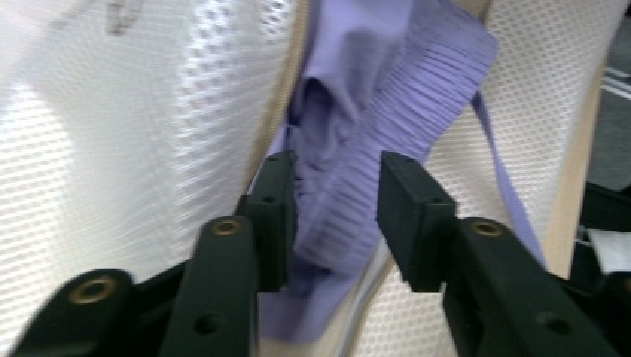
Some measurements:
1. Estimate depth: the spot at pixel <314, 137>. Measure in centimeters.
I'd say 14.7 cm.
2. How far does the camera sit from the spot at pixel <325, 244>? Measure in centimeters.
Close to 14.4 cm.
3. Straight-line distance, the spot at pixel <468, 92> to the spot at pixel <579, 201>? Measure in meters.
Close to 0.102 m.
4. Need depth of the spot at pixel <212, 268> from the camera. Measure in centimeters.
Close to 6.2 cm.
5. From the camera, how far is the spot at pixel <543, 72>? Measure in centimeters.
Maybe 18.7 cm.
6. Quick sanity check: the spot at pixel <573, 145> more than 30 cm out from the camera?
No
